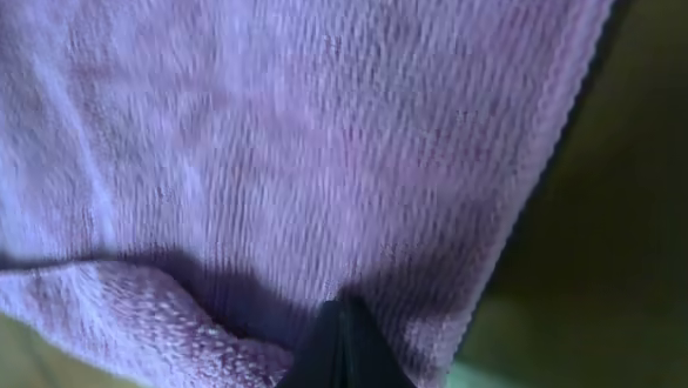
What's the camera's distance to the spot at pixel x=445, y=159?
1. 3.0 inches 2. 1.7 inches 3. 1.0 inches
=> 1.
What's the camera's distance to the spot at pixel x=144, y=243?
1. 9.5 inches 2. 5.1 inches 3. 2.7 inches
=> 2.
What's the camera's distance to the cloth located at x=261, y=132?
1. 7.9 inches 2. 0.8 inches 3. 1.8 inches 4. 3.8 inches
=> 4.
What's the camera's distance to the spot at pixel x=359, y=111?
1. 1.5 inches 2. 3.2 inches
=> 2.
